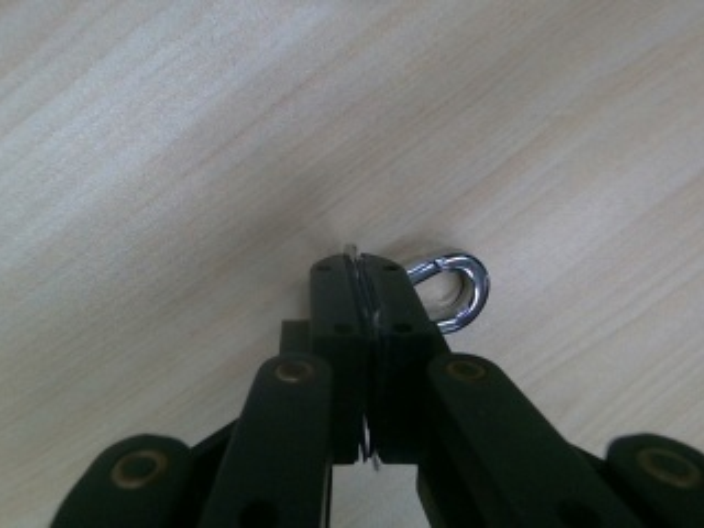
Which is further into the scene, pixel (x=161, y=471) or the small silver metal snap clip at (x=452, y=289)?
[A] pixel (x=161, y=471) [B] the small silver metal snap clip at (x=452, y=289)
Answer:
[B]
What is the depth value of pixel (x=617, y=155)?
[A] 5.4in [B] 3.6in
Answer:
[A]
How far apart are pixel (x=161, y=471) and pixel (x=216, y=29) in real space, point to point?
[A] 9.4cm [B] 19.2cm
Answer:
[A]
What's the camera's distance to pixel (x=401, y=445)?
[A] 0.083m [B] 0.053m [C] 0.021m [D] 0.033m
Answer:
[A]
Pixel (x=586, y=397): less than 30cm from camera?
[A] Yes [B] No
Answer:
[A]
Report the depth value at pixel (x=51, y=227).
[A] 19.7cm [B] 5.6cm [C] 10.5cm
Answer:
[C]
